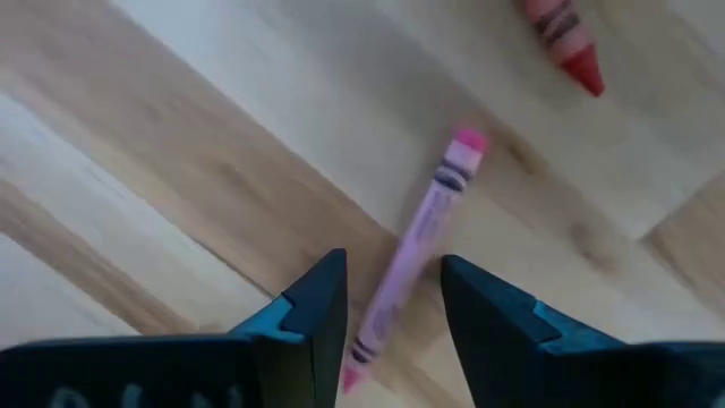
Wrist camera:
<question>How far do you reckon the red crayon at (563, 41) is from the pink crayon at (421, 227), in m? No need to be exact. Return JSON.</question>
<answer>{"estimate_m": 0.06}</answer>
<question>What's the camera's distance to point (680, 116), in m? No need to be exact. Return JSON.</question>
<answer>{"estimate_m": 0.09}</answer>
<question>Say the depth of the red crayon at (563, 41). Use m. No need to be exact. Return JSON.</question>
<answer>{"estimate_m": 0.09}</answer>
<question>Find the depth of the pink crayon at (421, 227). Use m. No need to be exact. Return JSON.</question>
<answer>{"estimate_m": 0.11}</answer>
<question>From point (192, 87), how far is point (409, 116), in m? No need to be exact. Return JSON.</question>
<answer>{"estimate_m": 0.06}</answer>
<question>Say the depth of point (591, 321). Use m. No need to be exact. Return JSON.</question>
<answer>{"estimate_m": 0.11}</answer>
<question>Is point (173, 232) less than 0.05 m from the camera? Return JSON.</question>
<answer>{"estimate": false}</answer>
